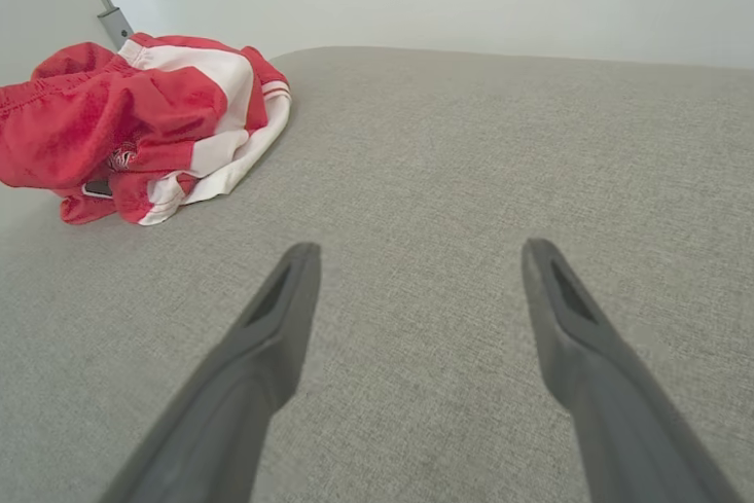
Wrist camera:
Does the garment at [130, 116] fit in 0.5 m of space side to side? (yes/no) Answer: Yes.
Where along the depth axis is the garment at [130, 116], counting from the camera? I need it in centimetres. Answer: 33.0 cm.
